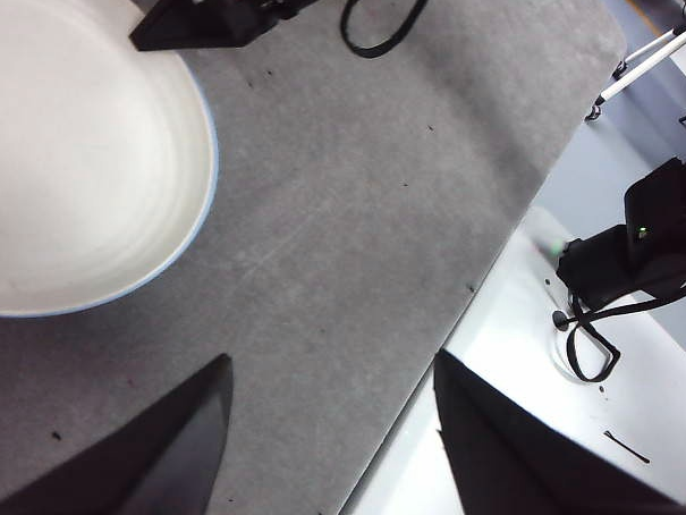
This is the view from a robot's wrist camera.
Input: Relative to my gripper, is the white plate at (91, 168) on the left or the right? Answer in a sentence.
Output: To grasp the white plate at (91, 168), the jaws have to slide left.
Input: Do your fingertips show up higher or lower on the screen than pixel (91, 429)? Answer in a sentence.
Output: In the photo, the fingertips appear higher than pixel (91, 429).
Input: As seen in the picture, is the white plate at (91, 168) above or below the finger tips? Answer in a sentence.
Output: The white plate at (91, 168) appears above the finger tips in the picture.
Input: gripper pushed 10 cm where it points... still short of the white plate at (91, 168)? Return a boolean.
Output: true
